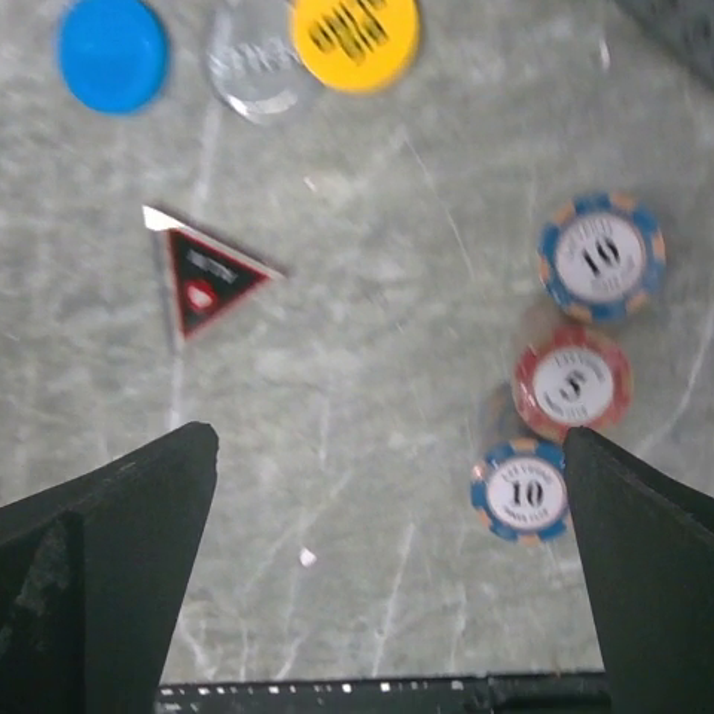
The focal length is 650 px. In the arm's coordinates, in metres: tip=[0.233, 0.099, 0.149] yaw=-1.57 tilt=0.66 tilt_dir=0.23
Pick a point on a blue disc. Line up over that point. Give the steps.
Blue disc: pixel (112, 40)
Spot straight below the gripper: (455, 322)
Error right in the image ≈ -0.149 m
Error up in the image ≈ 0.120 m
Image right, in the arm's axes = (cos(yaw), sin(yaw)) = (cos(-1.57), sin(-1.57)) = (0.001, -1.000)
Image up, in the arm's axes = (-sin(yaw), cos(yaw)) = (1.000, 0.001)
Move = error right · image right + error up · image up = -0.149 · (0.001, -1.000) + 0.120 · (1.000, 0.001) = (0.120, 0.149) m
Target = tip + move = (0.233, 0.099) + (0.120, 0.149) = (0.353, 0.248) m
Length of the move = √(0.120² + 0.149²) = 0.191 m
Lined up to begin with (within 0.02 m)? 0.191 ≥ 0.02, so no
